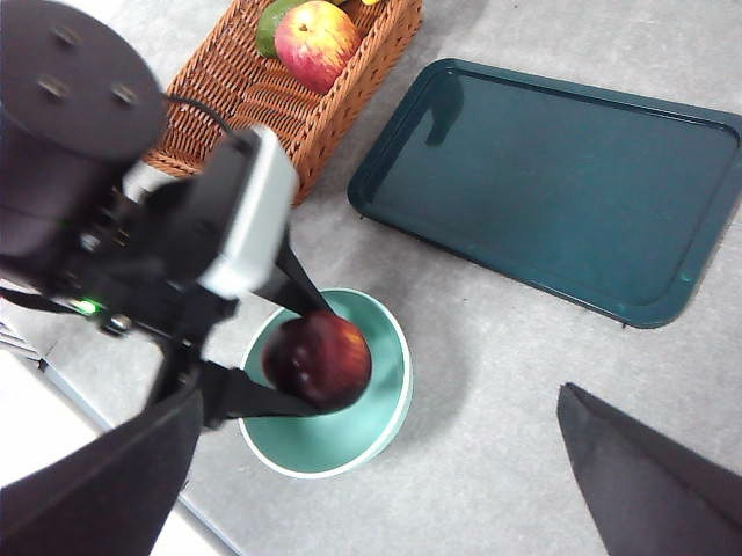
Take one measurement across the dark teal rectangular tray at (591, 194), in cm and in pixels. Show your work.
Actual size: about 26.7 cm
Edge pixels: (401, 106), (719, 234)
Size in pixels = sqrt((719 - 401)^2 + (234 - 106)^2) = 343 px
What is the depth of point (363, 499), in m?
0.342
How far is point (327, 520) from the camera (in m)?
0.344
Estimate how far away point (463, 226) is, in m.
0.394
